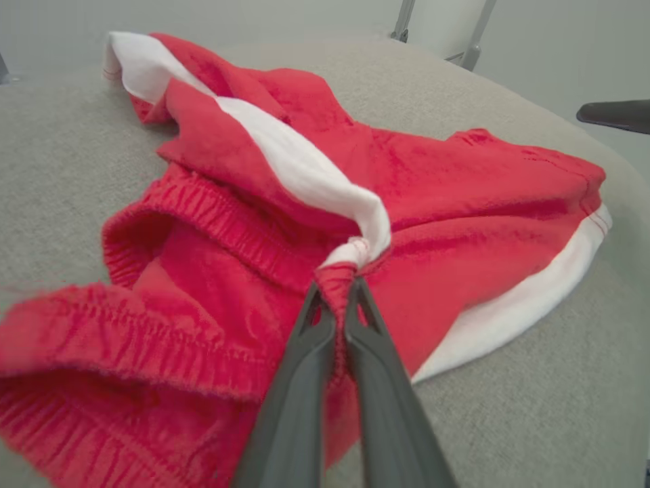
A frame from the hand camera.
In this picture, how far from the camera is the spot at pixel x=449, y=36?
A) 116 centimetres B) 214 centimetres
A
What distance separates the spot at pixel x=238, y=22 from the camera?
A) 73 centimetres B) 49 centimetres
A
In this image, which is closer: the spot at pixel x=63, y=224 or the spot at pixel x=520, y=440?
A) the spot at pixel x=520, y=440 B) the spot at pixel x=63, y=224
A
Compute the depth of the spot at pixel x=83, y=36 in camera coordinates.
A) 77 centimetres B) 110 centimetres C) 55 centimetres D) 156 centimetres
C
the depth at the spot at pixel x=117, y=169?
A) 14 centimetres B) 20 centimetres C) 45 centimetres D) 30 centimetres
B
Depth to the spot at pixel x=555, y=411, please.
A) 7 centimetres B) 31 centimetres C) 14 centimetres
C
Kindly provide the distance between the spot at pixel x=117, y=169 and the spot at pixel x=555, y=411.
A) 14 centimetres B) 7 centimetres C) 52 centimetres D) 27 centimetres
D
